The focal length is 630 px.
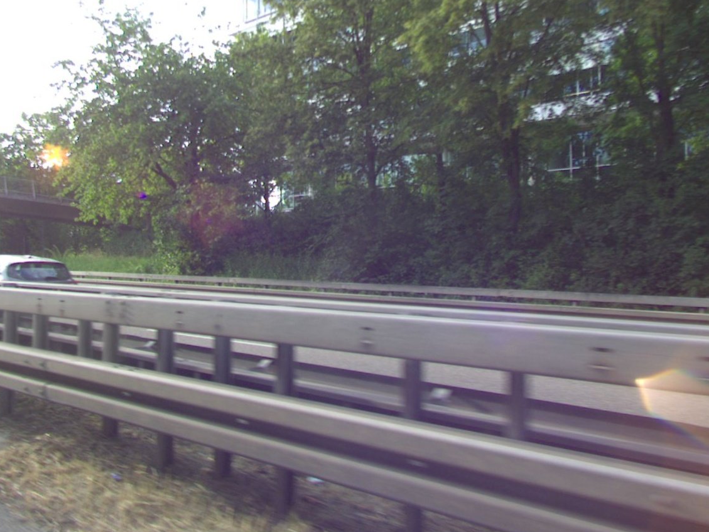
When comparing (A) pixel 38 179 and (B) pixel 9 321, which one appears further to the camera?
(A) pixel 38 179

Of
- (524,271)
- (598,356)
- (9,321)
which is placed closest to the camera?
(9,321)

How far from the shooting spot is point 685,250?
14.5 meters

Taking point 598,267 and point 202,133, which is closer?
point 598,267

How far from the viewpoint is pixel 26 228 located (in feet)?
165

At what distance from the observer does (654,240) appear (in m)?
14.9

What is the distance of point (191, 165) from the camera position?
77.4 ft

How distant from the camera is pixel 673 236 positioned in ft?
49.6

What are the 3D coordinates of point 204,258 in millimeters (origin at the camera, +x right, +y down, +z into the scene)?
(-6017, -279, 24487)

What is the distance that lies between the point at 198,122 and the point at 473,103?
9456mm

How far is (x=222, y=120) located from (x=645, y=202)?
12.1 meters

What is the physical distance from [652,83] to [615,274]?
4.29 meters

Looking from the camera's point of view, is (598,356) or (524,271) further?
(524,271)

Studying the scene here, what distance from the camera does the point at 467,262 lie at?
58.8ft

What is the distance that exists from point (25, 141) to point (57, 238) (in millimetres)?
9792

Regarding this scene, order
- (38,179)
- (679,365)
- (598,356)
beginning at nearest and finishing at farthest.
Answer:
(679,365) < (598,356) < (38,179)

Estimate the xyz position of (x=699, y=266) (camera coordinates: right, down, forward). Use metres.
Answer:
(7.08, 0.00, 14.06)

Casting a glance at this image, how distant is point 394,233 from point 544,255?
433 centimetres

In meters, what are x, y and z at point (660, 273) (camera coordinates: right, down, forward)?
(6.69, 0.14, 14.90)

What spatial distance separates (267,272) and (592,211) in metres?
11.6

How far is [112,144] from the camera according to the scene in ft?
73.2

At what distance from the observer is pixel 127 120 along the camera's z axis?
2070 cm

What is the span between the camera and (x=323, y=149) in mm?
17377
